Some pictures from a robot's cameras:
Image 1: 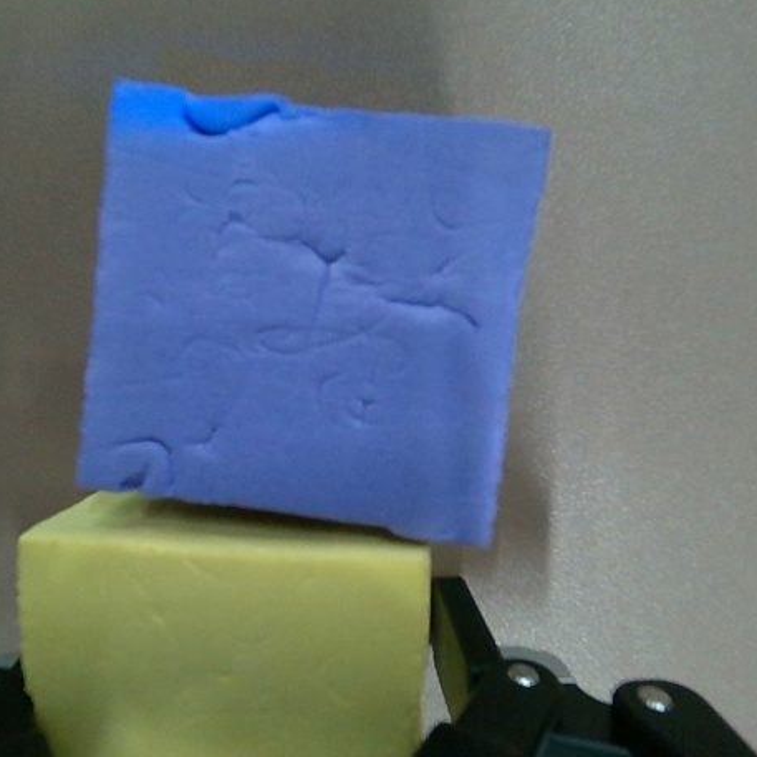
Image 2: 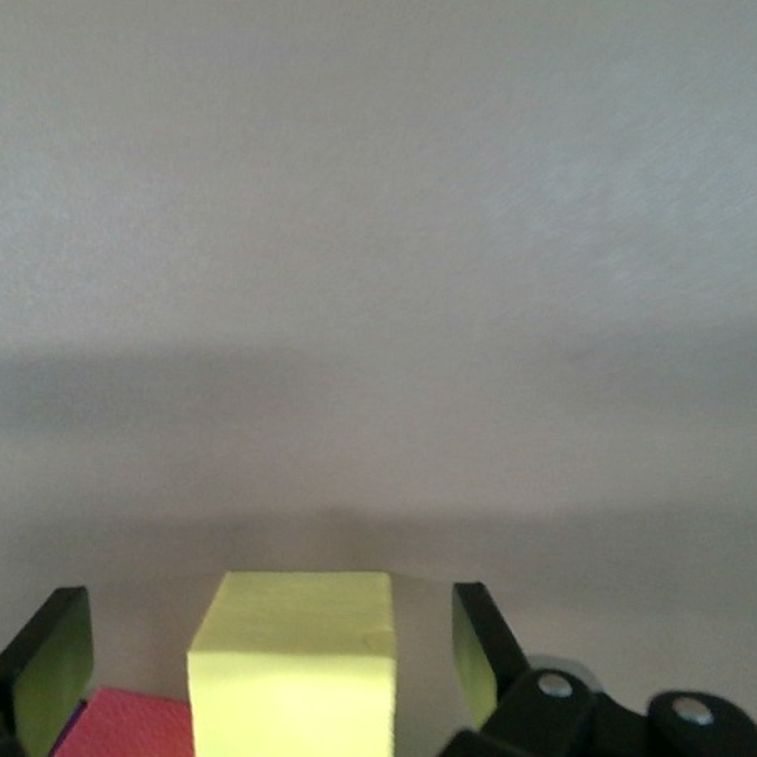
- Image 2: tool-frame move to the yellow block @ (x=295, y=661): Right: 1 centimeter, down: 3 centimeters, forward: 2 centimeters.
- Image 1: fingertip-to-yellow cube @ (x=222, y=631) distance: 7 centimeters.
